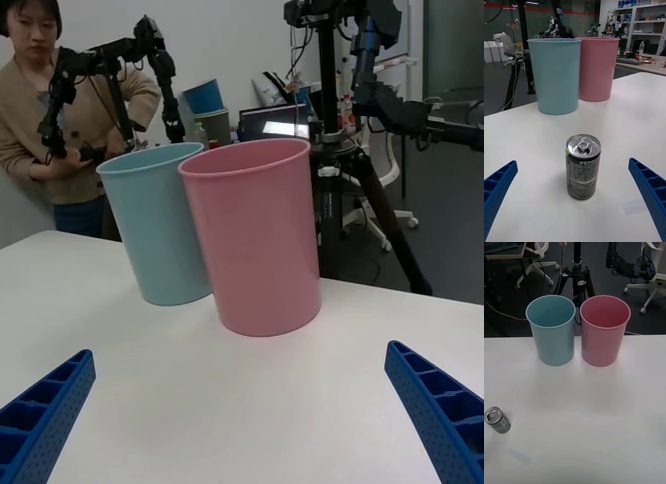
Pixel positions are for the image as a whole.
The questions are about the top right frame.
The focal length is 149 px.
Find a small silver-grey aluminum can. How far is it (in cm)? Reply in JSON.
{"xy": [583, 166], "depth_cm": 20.7}
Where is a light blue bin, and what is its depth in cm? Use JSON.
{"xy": [556, 74], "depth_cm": 42.7}
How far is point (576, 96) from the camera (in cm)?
51.0
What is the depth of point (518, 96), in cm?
294.1
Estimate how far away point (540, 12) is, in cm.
658.8
